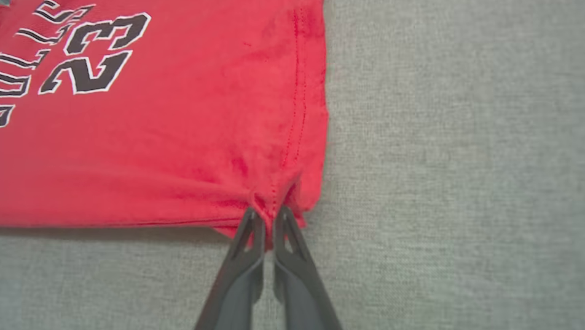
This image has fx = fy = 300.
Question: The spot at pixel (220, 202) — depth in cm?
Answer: 13.8

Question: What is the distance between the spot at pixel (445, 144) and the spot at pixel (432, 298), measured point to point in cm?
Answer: 6.8

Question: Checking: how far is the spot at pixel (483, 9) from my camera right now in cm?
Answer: 17.9

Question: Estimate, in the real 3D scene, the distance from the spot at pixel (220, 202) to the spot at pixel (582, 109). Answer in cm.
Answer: 16.6

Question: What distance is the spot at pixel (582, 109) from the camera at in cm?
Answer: 14.4

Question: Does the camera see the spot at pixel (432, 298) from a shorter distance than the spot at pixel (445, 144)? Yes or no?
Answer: yes

